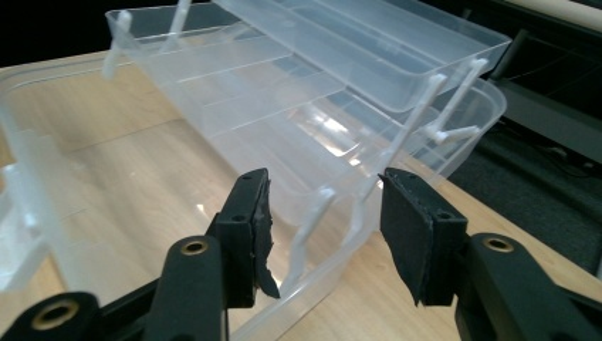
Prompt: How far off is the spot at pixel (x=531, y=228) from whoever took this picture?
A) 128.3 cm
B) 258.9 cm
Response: A) 128.3 cm

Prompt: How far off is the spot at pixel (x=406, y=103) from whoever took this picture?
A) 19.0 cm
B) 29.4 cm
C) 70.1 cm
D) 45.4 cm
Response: A) 19.0 cm

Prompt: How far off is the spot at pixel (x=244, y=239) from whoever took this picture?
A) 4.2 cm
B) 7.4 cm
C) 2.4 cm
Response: B) 7.4 cm

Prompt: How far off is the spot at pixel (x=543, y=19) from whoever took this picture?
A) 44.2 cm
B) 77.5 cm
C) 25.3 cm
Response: B) 77.5 cm

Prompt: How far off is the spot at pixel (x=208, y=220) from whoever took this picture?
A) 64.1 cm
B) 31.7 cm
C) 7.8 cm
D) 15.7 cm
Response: B) 31.7 cm

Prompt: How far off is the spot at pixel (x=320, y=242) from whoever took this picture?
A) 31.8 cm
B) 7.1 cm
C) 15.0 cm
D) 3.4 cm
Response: A) 31.8 cm

